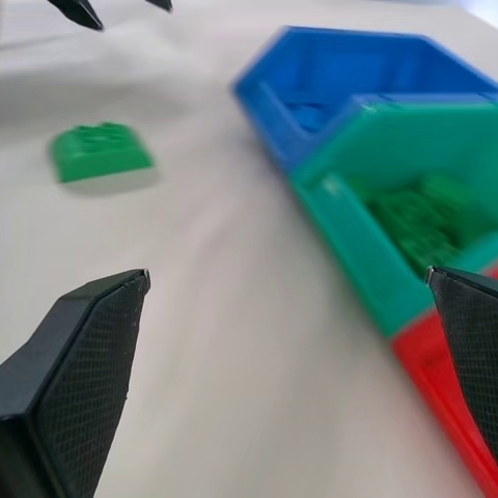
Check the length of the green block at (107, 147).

0.056 metres

